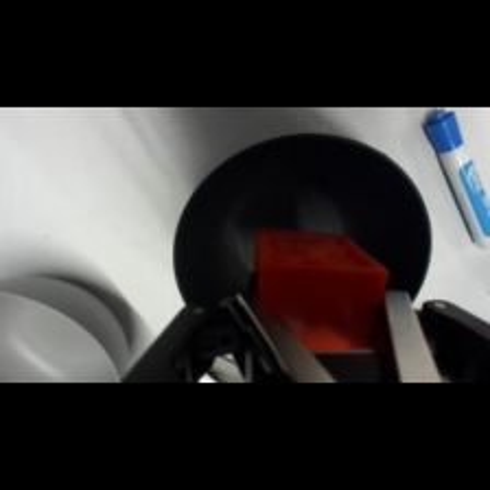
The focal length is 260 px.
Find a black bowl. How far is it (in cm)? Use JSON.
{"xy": [309, 182], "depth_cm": 21.5}
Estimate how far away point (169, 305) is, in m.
0.269
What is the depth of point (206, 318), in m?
0.106
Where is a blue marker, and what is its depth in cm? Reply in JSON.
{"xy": [442, 130], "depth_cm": 19.0}
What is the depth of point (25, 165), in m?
0.224
